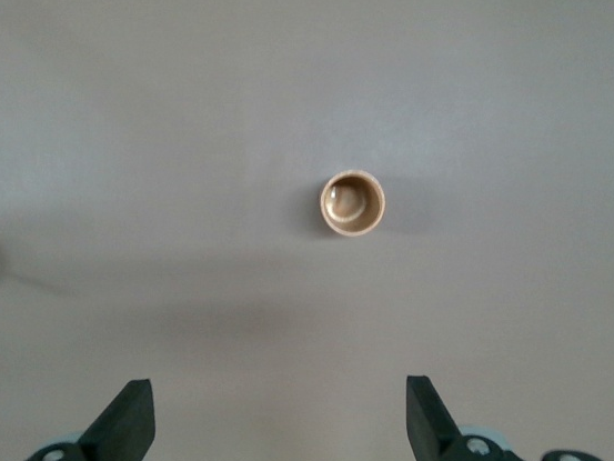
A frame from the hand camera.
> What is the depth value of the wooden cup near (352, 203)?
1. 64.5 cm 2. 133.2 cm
1.
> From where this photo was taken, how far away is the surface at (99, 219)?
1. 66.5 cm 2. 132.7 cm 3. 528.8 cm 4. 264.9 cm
1.
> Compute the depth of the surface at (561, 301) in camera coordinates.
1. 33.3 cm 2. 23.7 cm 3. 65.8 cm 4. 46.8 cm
3.
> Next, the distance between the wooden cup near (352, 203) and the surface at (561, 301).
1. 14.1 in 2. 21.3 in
1.
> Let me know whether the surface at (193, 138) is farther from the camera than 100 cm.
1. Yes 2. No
2.
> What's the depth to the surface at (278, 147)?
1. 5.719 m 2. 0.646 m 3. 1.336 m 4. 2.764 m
2.
